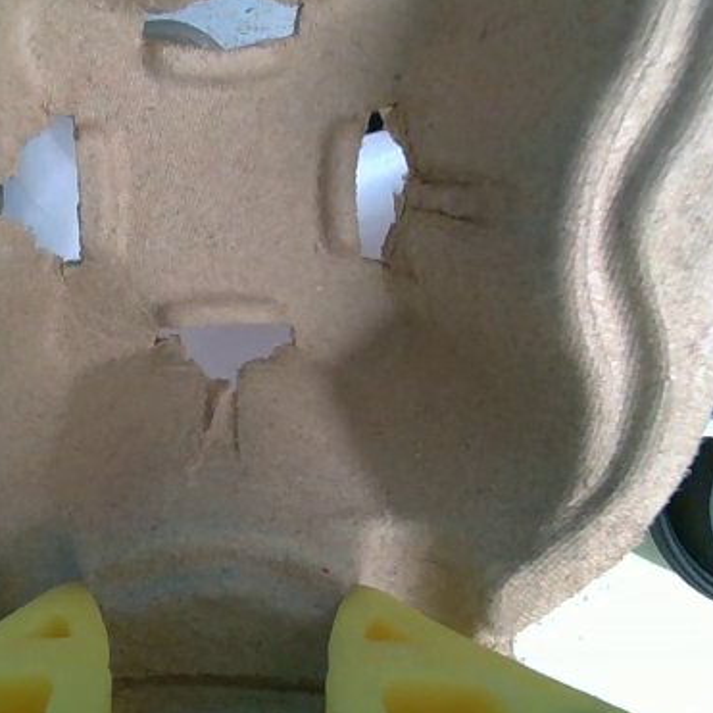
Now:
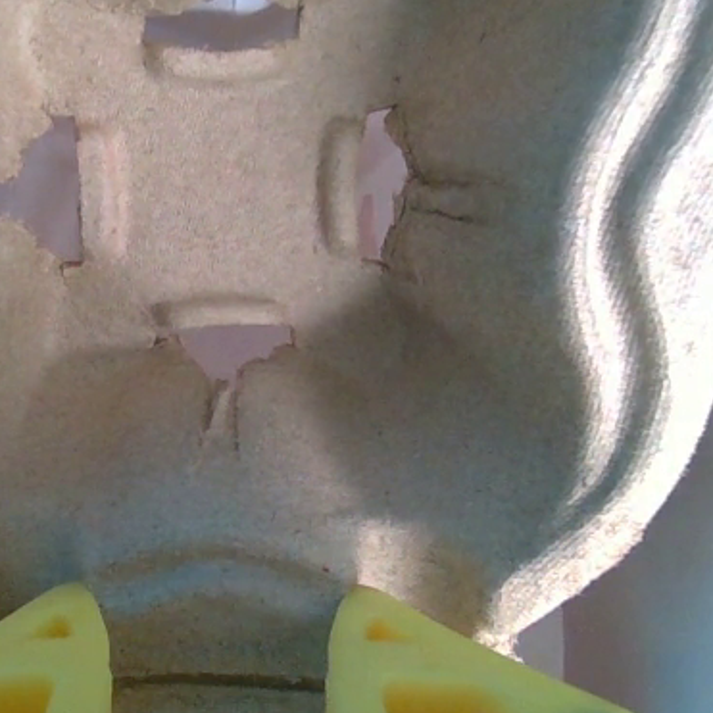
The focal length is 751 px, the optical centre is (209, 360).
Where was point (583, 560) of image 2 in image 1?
moved
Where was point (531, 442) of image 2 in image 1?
moved
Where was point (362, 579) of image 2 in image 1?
moved
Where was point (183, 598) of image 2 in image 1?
moved
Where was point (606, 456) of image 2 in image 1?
moved
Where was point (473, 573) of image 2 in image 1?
moved
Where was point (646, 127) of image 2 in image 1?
moved
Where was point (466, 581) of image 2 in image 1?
moved
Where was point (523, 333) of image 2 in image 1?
moved
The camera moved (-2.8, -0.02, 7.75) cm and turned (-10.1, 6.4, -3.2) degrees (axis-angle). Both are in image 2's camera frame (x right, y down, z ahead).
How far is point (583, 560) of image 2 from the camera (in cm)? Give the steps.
Match in image 1: it moved, so can't triangulate
Depth by eye: about 8.1 cm
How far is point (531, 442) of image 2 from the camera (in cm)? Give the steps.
Match in image 1: it moved, so can't triangulate
Depth by eye: about 8.3 cm
